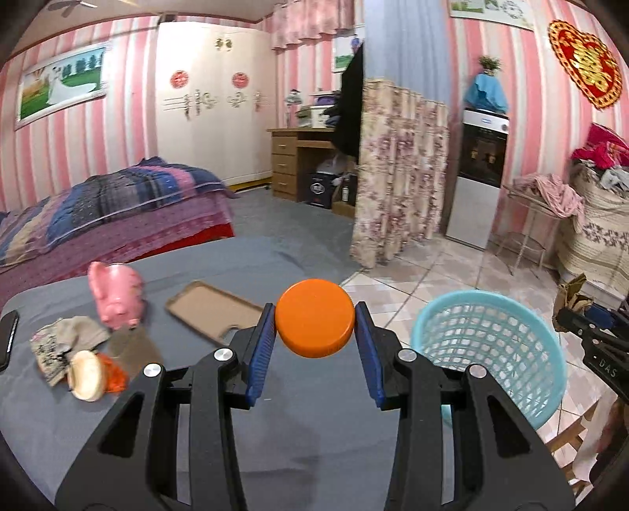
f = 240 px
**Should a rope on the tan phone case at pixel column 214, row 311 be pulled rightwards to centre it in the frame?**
Yes

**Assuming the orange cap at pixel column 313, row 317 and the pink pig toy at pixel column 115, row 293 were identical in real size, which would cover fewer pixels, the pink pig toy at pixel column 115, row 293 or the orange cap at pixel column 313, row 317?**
The pink pig toy

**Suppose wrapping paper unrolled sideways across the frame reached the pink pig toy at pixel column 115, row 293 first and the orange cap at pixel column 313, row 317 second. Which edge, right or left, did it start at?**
Left

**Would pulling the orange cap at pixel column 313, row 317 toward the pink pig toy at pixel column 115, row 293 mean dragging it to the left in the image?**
Yes

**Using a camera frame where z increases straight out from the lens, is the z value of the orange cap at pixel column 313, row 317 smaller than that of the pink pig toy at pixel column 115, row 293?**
Yes

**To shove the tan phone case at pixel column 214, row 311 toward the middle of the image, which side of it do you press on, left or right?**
Left

